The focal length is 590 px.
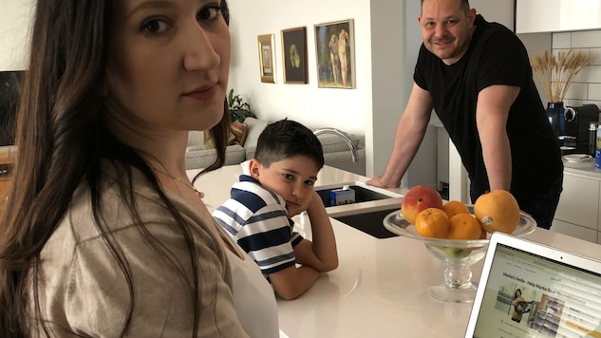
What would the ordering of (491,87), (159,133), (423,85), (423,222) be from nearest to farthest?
(159,133), (423,222), (491,87), (423,85)

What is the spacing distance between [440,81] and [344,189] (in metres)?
0.59

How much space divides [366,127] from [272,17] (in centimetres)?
202

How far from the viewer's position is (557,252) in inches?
37.2

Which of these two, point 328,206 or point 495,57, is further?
point 328,206

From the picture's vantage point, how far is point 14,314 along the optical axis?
64cm

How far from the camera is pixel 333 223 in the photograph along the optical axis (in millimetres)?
1972

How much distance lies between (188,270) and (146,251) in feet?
0.14

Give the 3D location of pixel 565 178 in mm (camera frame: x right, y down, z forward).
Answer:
(1345, 46, 2969)

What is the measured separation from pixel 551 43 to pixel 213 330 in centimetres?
350

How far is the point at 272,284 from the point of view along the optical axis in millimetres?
1377

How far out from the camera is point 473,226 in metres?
1.24

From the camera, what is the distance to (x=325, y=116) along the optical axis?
5294 mm

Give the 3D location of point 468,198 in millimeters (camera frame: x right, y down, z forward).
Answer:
(1025, 183, 3590)

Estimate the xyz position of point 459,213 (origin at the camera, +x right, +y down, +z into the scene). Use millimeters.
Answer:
(357, 99, 1324)

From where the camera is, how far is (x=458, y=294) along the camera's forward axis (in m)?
1.34

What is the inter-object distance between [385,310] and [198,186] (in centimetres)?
160

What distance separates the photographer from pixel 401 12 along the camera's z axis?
4376 millimetres

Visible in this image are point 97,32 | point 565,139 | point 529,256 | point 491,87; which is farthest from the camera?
point 565,139

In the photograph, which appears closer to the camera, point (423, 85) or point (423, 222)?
point (423, 222)

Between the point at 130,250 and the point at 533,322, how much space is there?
711mm

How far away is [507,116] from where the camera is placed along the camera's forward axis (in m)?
2.00

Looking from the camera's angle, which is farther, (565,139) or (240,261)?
(565,139)
